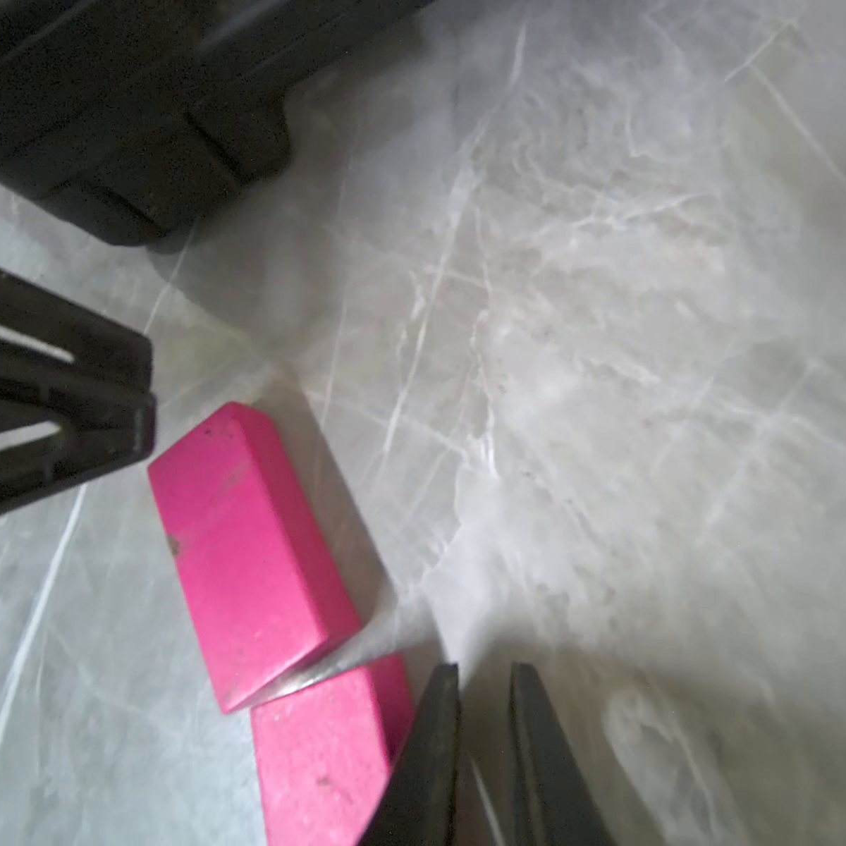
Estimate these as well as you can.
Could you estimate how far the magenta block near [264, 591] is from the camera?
10.3 centimeters
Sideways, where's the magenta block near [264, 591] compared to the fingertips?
4.8 centimeters left
